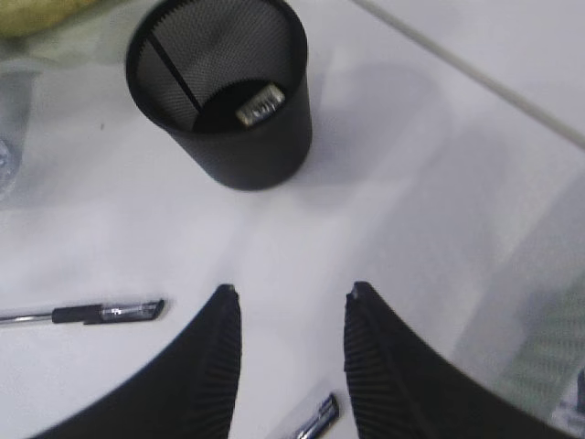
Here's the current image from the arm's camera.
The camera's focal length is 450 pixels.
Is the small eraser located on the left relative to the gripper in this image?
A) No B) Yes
B)
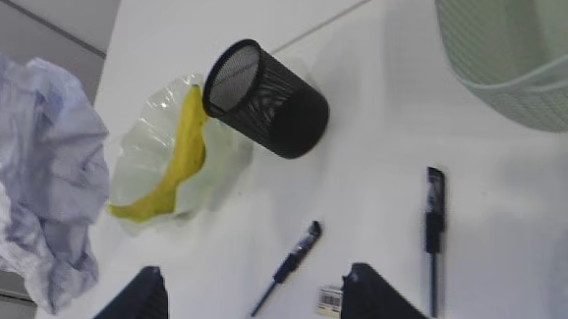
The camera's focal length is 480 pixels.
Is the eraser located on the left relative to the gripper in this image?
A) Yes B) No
B)
